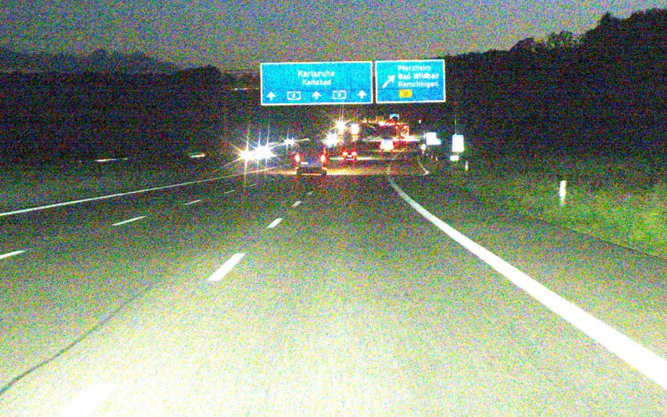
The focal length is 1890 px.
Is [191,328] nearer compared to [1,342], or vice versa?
[1,342]

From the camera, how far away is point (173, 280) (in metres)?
23.3

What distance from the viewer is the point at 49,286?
22101 millimetres

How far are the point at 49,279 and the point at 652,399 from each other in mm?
12171

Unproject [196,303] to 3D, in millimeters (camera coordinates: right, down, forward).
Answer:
(-1404, 971, 19443)

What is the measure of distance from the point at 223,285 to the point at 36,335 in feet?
21.1

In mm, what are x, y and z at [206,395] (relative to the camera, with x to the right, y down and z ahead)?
(-821, 1200, 12235)

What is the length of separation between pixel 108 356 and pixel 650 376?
4.08 meters

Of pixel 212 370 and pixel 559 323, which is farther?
pixel 559 323

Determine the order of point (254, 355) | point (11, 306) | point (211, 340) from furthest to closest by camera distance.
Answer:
point (11, 306) → point (211, 340) → point (254, 355)

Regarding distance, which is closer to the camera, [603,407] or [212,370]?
[603,407]

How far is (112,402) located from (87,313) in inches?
267

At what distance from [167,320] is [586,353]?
175 inches

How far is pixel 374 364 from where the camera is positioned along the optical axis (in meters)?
14.1

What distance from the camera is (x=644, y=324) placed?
17.7m

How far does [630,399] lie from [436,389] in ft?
4.21

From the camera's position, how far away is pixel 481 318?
1831cm

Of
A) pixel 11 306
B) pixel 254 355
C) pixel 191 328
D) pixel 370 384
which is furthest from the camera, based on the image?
pixel 11 306

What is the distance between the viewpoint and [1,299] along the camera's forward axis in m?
20.0

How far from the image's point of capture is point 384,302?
1978 cm

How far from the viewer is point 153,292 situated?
21098 millimetres

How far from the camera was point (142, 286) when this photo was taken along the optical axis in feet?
72.7

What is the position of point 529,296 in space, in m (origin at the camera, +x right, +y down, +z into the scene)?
(2.18, 0.98, 20.99)
